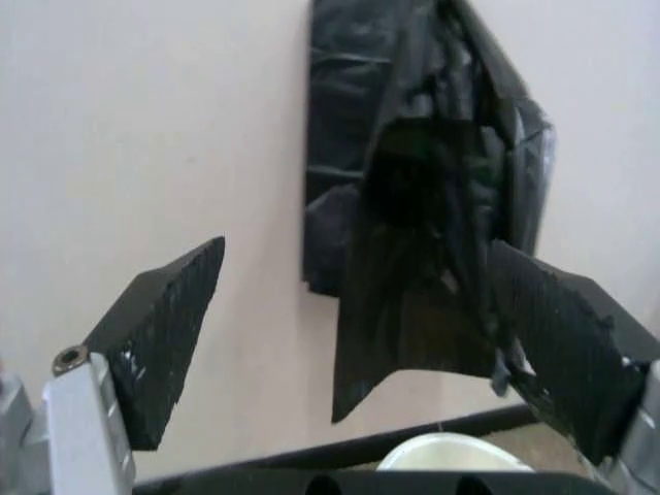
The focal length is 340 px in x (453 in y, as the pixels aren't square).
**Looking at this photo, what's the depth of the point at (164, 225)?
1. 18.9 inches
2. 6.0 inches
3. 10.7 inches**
1. 18.9 inches

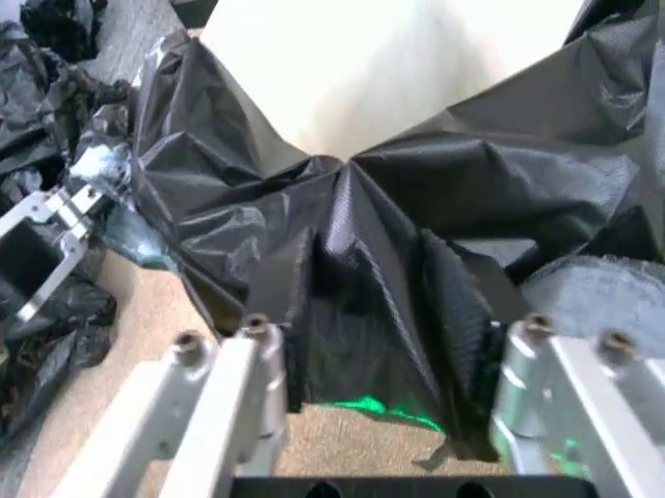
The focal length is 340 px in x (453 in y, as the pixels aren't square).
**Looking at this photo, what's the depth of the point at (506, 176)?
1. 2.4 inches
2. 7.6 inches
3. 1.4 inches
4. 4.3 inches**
4. 4.3 inches

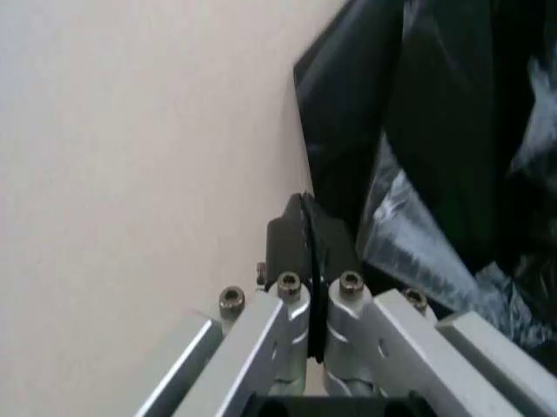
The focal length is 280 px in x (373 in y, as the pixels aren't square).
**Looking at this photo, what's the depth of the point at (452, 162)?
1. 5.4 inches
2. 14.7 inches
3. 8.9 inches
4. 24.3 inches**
3. 8.9 inches

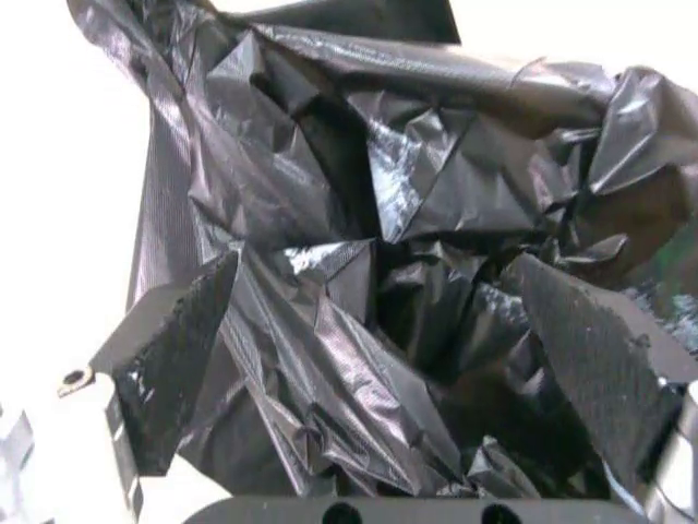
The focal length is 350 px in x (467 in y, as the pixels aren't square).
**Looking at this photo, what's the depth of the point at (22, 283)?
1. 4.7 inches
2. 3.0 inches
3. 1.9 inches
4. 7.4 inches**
4. 7.4 inches

